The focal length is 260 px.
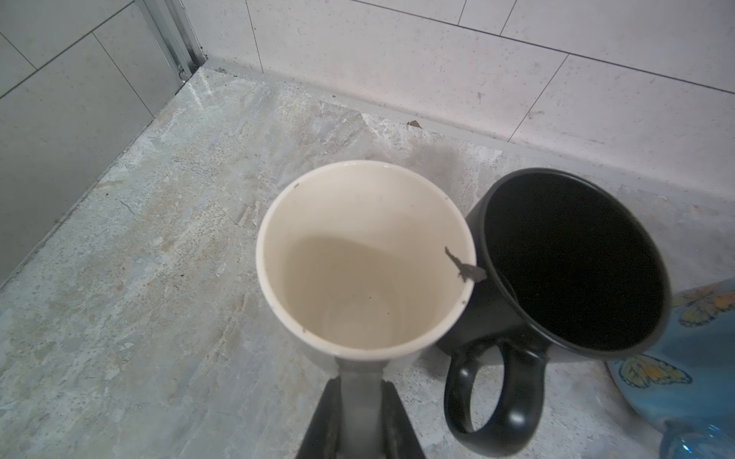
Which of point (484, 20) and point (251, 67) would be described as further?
point (251, 67)

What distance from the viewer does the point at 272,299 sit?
84mm

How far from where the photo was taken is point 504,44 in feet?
0.75

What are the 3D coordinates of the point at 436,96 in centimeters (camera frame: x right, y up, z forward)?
(9.0, 15.3, 28.3)

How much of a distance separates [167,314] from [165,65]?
0.983 feet

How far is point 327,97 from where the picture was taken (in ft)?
0.99

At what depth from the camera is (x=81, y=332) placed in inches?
6.83

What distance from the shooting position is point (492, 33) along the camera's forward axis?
0.736 feet

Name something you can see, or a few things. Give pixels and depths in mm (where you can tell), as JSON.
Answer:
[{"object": "grey mug", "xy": [366, 258]}, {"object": "black mug", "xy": [572, 258], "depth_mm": 140}]

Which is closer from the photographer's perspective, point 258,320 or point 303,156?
point 258,320

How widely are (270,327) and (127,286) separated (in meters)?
0.11

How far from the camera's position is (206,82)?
11.11 inches

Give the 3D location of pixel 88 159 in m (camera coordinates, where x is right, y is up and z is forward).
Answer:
(-0.276, 0.083, 0.265)

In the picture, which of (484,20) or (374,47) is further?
(374,47)

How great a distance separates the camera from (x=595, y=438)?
0.539ft

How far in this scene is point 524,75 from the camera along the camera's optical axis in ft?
0.79

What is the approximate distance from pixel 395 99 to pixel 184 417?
33.0 centimetres

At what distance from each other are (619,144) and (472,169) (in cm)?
16.2
